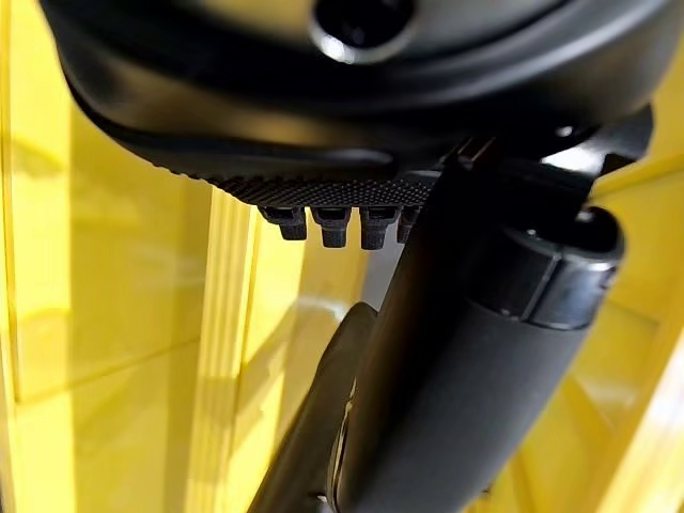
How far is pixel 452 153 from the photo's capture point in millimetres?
69

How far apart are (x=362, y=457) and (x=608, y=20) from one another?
0.402 feet

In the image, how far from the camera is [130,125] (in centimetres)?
7.1

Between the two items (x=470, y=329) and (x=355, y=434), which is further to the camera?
(x=355, y=434)

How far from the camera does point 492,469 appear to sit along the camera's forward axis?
0.328 feet

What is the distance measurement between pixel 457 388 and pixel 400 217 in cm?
8.6

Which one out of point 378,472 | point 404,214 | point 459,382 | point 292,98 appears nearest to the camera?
point 292,98

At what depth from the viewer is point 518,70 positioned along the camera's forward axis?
5.0 cm

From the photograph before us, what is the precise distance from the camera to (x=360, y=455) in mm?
111

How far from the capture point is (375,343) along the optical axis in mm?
105

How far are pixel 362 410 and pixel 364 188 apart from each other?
0.239 ft

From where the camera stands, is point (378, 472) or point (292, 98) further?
point (378, 472)

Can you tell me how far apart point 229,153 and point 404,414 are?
0.270 ft

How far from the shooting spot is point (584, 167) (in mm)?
62

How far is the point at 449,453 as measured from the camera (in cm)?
9.6

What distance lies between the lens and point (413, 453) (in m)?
0.098

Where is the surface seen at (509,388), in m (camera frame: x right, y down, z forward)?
(0.039, 0.030, 0.084)

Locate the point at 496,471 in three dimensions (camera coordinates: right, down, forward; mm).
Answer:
(43, 63, 101)

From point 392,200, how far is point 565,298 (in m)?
0.056

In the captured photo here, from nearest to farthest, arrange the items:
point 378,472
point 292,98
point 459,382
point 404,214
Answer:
point 292,98 < point 459,382 < point 378,472 < point 404,214

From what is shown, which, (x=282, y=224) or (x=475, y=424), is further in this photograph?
(x=282, y=224)

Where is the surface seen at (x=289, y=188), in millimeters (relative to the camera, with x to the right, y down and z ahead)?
(-22, -26, 105)

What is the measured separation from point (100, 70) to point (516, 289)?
9.2cm
